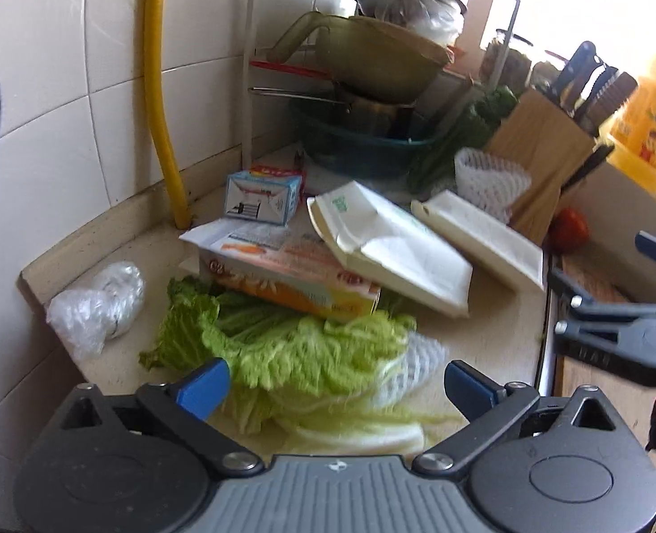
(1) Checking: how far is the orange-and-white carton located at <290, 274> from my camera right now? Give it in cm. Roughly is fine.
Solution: Around 24 cm
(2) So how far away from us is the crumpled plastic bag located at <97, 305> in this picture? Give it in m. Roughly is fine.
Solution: Around 0.22 m
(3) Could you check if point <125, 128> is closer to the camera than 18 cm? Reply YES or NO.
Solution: NO
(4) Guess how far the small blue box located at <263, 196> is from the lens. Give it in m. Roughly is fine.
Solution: Around 0.32 m
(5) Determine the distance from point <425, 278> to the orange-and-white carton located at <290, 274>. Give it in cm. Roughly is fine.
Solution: Around 11 cm
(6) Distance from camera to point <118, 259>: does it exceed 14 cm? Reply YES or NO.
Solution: YES
